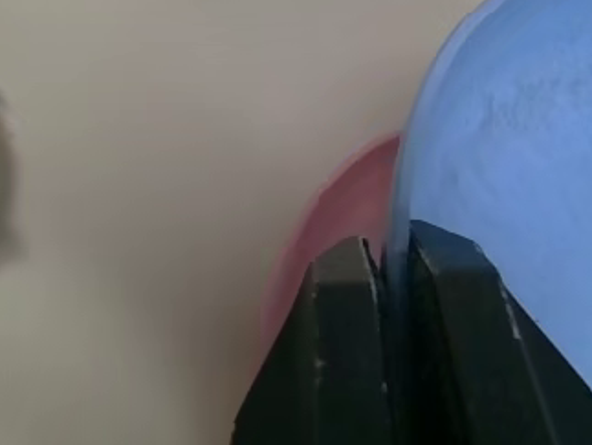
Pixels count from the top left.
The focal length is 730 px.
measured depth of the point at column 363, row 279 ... 0.078 m
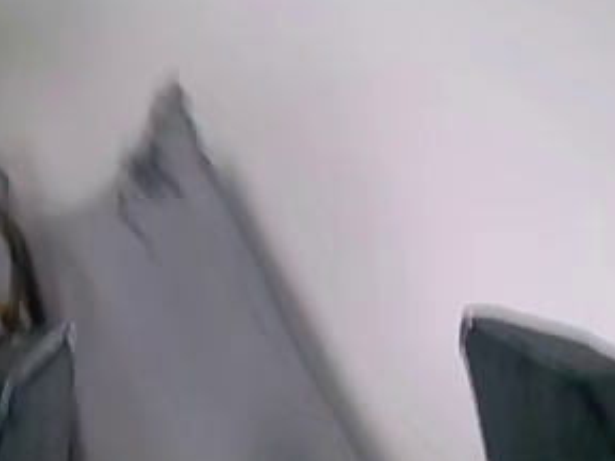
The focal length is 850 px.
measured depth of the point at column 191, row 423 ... 0.216 m
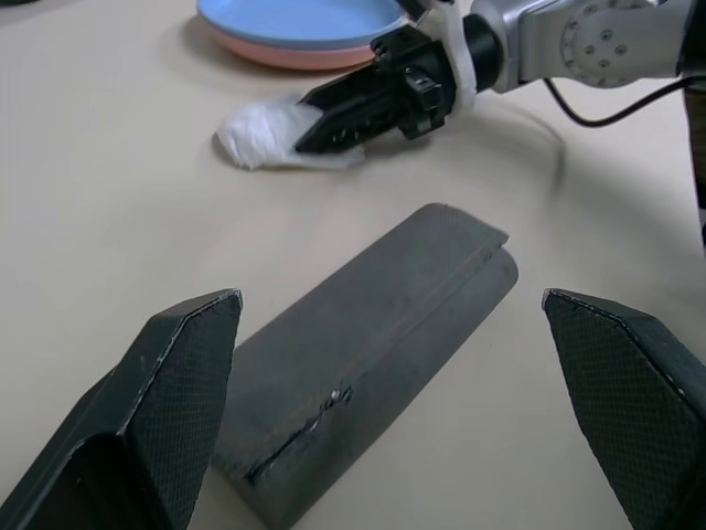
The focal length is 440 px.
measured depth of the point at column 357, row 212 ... 0.265 m
